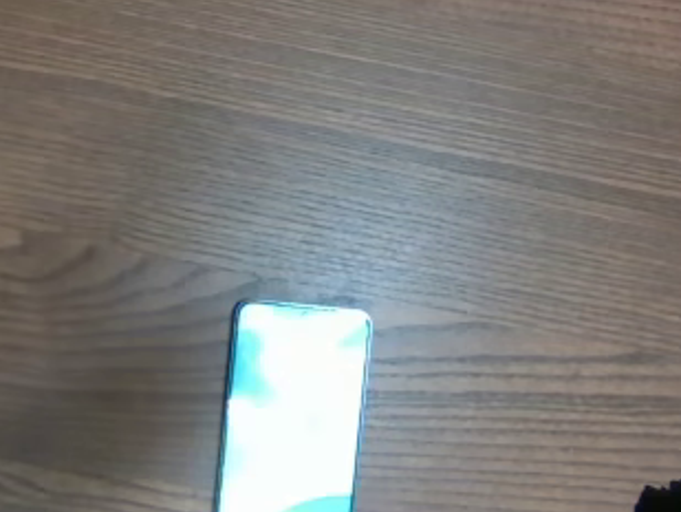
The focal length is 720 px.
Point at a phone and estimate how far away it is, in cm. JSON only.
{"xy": [296, 374], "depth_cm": 39.2}
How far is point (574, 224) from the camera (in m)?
0.420
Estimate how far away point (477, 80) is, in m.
0.418
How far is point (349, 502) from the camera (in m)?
0.392
